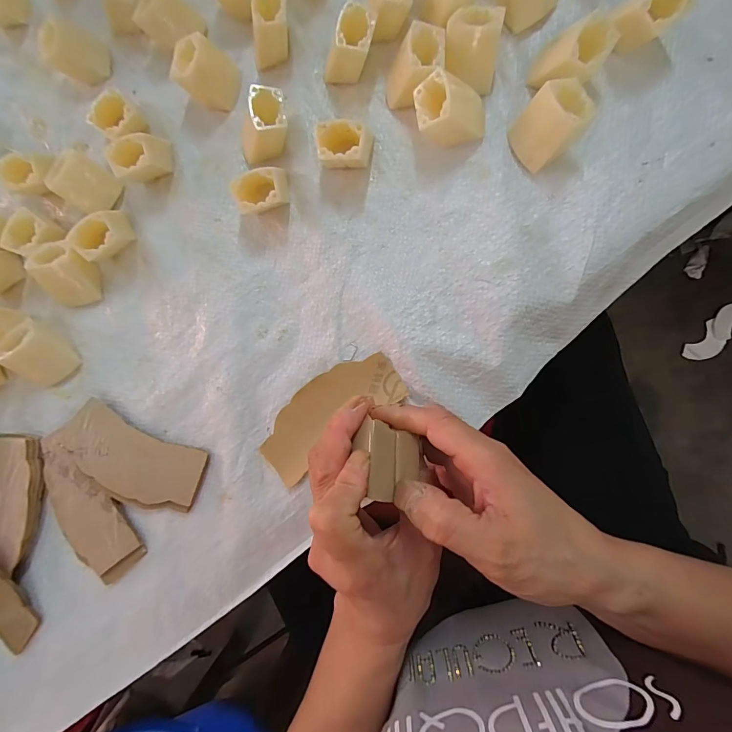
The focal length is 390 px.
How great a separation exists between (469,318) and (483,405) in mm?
62

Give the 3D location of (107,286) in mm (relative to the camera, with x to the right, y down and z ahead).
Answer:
(-213, -66, 319)

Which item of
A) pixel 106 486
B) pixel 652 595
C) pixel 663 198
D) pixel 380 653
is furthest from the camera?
pixel 106 486

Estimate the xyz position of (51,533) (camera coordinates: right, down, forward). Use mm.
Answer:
(-245, 131, 302)

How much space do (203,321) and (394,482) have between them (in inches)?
7.68

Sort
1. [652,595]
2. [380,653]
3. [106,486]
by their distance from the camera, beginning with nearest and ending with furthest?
[652,595] < [380,653] < [106,486]

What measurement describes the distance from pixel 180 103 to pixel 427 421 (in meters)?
0.33

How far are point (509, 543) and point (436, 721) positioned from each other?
0.10m

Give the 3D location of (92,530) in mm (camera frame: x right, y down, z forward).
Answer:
(-203, 122, 287)

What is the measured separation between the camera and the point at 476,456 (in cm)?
18.7

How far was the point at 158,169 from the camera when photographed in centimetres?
30.8

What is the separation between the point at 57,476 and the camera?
300 millimetres

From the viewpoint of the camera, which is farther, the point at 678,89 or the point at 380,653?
the point at 678,89

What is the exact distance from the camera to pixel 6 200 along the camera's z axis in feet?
1.12

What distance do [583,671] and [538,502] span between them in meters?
0.10

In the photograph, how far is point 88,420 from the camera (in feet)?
0.97

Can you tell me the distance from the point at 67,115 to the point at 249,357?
0.948 feet

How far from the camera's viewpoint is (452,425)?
19.7 cm

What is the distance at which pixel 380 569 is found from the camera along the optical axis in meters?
0.18

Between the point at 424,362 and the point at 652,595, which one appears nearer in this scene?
the point at 652,595

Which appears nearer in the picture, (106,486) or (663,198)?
(663,198)

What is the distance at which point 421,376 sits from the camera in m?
0.27

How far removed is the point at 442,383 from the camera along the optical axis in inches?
10.61
